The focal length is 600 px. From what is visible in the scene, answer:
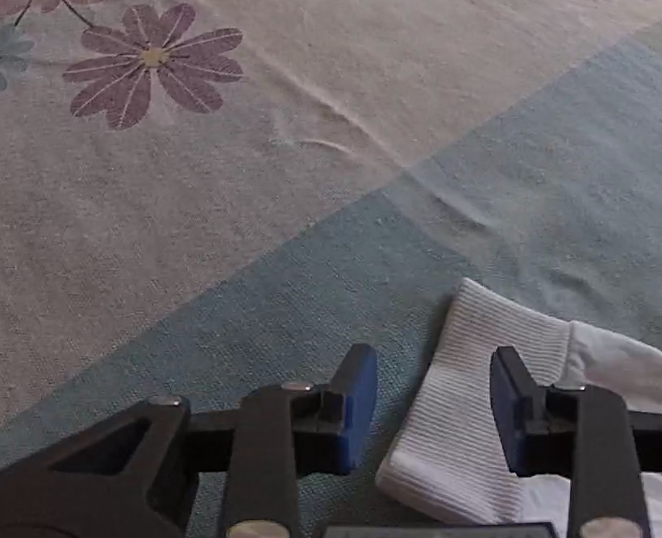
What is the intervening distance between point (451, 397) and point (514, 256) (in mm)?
71

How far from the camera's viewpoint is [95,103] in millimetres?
273

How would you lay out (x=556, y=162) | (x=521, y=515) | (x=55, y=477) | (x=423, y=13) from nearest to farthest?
(x=55, y=477), (x=521, y=515), (x=556, y=162), (x=423, y=13)

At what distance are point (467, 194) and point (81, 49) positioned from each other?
0.22 m

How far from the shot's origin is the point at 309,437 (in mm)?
102

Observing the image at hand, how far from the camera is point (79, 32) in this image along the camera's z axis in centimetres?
30.7

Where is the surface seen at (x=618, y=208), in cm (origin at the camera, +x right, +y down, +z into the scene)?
(13.0, -2.6, 25.0)

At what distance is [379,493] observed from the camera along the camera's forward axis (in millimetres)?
176

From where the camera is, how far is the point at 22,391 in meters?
0.19

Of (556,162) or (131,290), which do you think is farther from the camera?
(556,162)

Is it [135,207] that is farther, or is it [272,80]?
[272,80]

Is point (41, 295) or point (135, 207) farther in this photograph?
point (135, 207)

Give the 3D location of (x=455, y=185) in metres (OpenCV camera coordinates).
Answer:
(0.053, -0.036, 0.253)

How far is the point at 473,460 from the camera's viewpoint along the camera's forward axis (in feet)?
0.58

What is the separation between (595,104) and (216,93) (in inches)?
7.92

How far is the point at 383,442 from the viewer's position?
0.610ft

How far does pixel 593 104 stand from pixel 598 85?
19mm

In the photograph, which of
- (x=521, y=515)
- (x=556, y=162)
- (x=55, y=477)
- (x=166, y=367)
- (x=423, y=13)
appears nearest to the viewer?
(x=55, y=477)

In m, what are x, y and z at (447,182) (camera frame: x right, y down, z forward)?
(0.050, -0.037, 0.254)

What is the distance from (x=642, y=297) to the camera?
22.3 cm

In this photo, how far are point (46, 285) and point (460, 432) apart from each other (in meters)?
0.16

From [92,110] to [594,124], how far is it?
0.26m

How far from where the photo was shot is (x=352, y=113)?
0.910 feet
